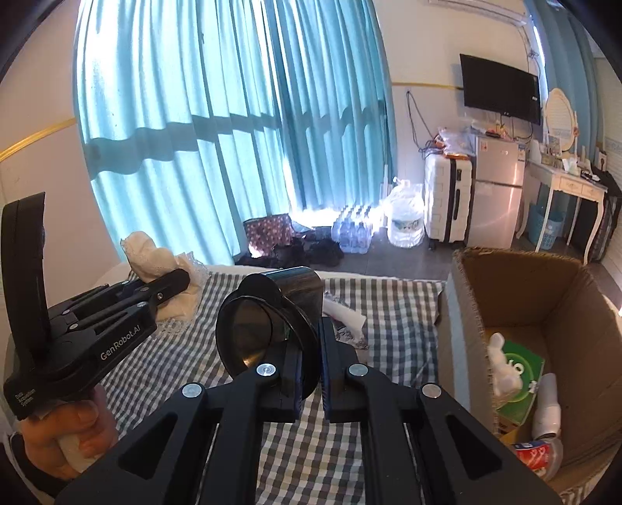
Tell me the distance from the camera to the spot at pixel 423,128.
4.8 feet

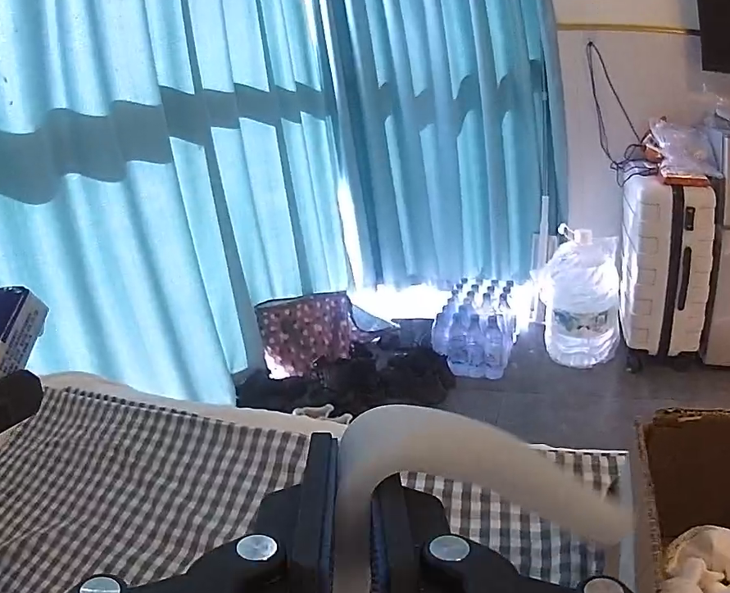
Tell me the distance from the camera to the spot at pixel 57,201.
3.0 feet

